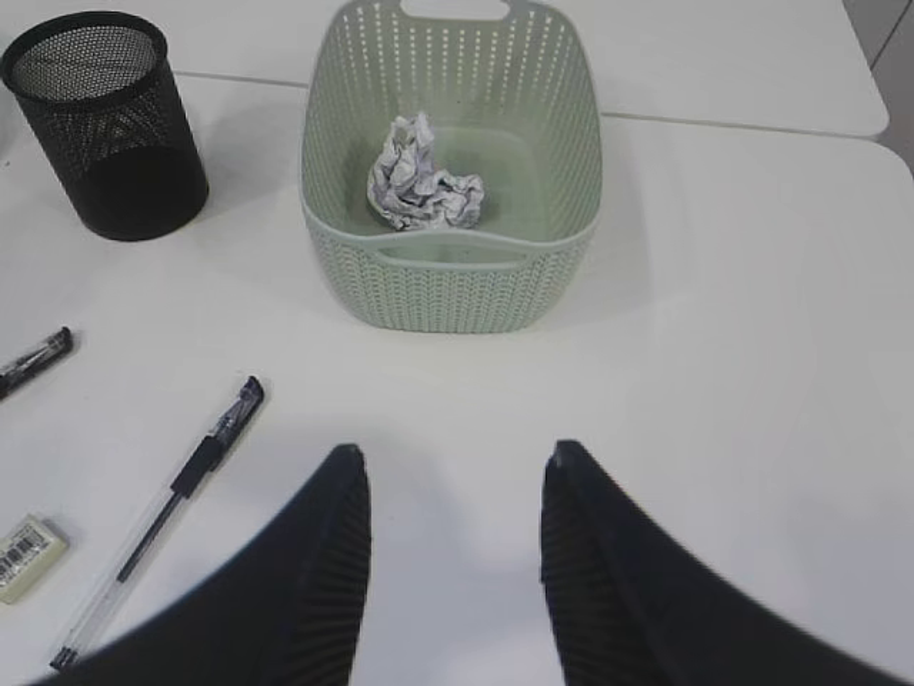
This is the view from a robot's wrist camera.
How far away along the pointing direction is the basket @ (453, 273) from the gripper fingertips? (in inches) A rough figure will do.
8 in from the fingertips.
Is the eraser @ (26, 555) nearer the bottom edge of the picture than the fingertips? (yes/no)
Yes.
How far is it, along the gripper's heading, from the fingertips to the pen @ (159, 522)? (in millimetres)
The pen @ (159, 522) is 162 mm ahead.
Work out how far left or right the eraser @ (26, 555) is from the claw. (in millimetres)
About 185 mm to the left, I think.
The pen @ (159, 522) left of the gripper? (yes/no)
Yes
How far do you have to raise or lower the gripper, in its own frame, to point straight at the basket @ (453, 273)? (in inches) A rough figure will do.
Shift 2 in down.
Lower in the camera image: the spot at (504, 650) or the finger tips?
In the camera image, the spot at (504, 650) appears lower than the finger tips.
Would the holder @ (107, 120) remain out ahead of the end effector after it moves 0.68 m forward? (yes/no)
No
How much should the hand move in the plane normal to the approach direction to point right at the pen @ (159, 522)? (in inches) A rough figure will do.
Shift 5 in to the left and 6 in down.
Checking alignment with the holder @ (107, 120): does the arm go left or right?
I'm going with left.
